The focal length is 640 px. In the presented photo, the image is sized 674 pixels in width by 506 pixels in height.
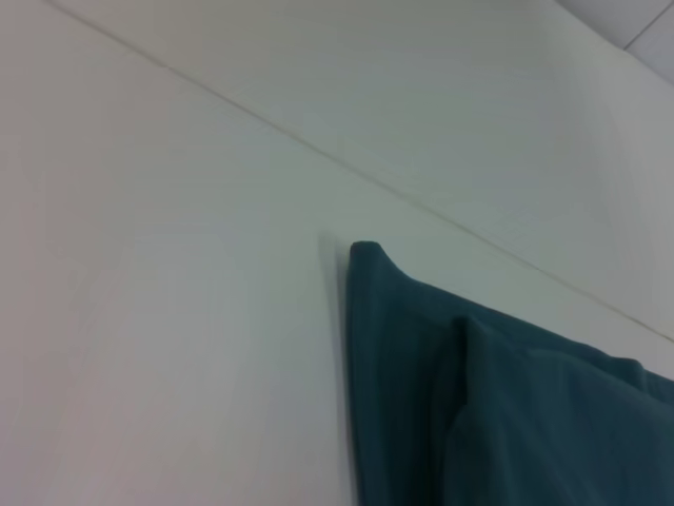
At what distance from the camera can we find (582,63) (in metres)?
0.72

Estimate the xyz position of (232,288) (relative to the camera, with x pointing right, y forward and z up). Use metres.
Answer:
(-0.037, 0.241, -0.012)

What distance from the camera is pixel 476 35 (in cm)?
57.8

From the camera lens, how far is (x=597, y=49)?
804 millimetres

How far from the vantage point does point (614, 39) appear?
872 millimetres

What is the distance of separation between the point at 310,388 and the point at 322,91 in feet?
0.64

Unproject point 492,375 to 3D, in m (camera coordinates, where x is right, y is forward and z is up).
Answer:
(0.062, 0.247, -0.045)

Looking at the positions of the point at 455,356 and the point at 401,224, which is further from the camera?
the point at 401,224

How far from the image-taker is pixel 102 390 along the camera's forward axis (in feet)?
0.62

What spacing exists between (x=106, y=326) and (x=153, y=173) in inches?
2.96

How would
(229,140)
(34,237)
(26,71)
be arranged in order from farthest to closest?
(229,140) → (26,71) → (34,237)

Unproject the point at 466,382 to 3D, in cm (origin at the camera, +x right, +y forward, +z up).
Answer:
(5.5, 26.0, -5.0)

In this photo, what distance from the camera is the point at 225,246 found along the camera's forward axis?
253 millimetres

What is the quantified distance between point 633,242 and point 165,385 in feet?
1.33

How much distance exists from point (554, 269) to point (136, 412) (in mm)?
283

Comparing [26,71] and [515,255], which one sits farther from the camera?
[515,255]

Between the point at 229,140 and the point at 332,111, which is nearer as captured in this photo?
the point at 229,140

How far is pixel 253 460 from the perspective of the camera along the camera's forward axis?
20.4 cm

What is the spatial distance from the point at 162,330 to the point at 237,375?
29 mm

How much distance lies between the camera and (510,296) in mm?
346

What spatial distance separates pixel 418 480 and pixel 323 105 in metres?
0.21

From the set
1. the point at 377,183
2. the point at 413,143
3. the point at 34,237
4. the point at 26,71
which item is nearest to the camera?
the point at 34,237

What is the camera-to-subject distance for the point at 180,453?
192 millimetres
